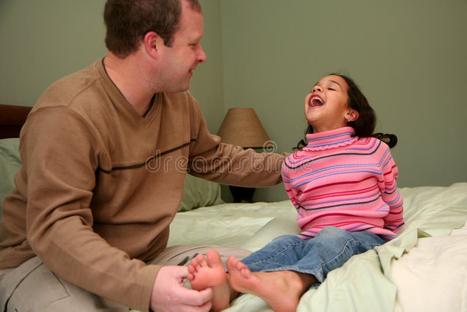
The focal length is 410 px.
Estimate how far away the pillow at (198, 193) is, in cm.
249.8
